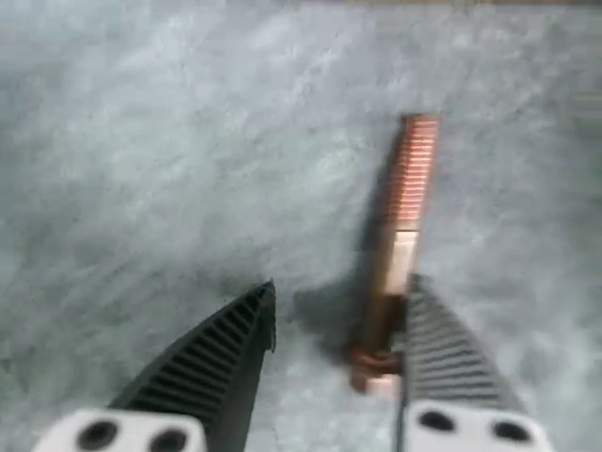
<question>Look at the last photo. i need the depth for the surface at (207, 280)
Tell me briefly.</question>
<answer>Roughly 11.7 cm.</answer>
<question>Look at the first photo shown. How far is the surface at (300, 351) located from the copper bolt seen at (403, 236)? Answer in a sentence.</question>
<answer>I get 4.3 cm.</answer>
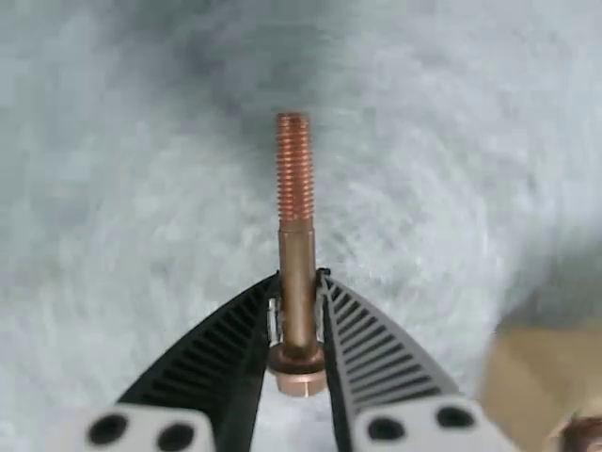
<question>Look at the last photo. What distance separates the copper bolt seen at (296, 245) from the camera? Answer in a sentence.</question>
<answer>Its depth is about 12.0 cm.</answer>
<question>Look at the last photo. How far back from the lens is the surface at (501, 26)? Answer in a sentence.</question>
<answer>The depth is 16.3 cm.</answer>
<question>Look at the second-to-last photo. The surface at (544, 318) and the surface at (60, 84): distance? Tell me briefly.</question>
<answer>Somewhere around 14.0 cm.</answer>
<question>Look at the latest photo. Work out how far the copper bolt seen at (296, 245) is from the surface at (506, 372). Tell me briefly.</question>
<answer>About 14.7 cm.</answer>
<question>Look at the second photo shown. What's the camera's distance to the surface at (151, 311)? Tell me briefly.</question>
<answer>15.6 cm from the camera.</answer>
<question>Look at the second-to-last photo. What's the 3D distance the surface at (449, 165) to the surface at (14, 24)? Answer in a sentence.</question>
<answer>It's about 11.8 cm.</answer>
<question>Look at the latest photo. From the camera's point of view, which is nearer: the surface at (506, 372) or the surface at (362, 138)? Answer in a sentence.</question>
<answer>The nearer one is the surface at (362, 138).</answer>
